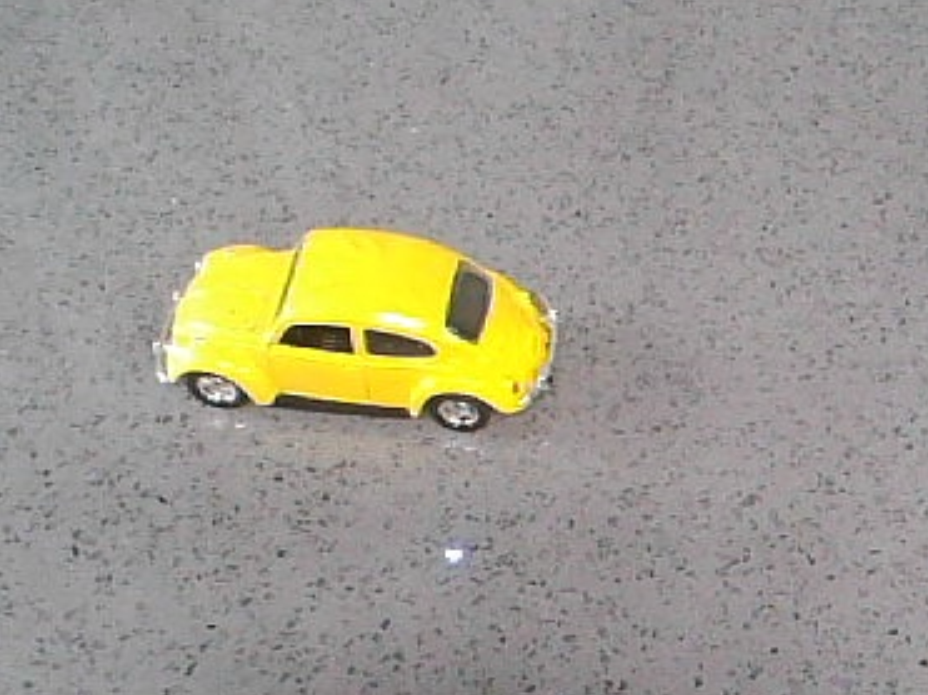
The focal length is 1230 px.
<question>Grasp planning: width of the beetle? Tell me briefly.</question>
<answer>The beetle measures 1.9 inches across.</answer>
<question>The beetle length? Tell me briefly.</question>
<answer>The physical length of the beetle comes to roughly 4.2 inches.</answer>
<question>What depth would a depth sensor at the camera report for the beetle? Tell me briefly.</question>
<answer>The beetle lies at roughly 12.8 inches from the camera.</answer>
